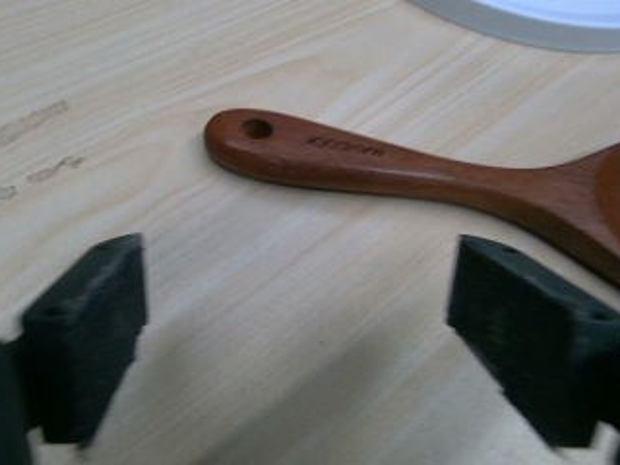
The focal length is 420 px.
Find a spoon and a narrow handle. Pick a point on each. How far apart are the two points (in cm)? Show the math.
Spoon: pixel (591, 204), depth: about 13.4 cm
Narrow handle: pixel (283, 150), depth: about 13.2 cm
Difference in the image plane: about 10.0 cm
Depth difference = 13.4 - 13.2 = 0.2 cm
Total distance = sqrt(difference in the image plane^2 + depth difference^2) = sqrt(10.0^2 + 0.2^2) = 10.0 cm
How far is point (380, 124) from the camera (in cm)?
15.7
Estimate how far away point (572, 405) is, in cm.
6.6
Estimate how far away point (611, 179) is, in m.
0.139
